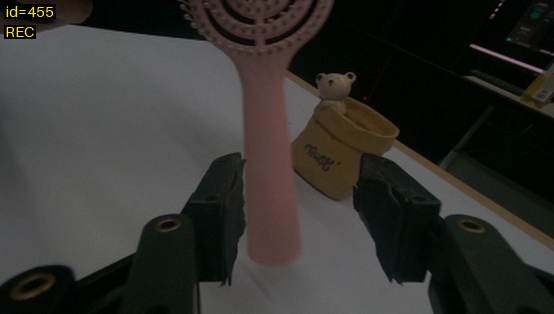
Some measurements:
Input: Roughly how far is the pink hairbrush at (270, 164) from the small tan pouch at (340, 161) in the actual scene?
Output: 4.7in
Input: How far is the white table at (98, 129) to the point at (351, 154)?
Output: 8.6in
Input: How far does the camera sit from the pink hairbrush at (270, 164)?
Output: 5.8in
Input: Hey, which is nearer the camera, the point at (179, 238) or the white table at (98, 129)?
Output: The point at (179, 238)
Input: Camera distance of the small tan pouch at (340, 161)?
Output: 9.9in
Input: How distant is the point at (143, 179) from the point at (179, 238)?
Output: 6.7in
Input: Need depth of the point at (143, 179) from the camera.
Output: 8.4in
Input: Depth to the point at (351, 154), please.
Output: 9.7in
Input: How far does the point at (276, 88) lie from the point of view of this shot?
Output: 6.0in
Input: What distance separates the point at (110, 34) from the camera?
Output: 16.5in
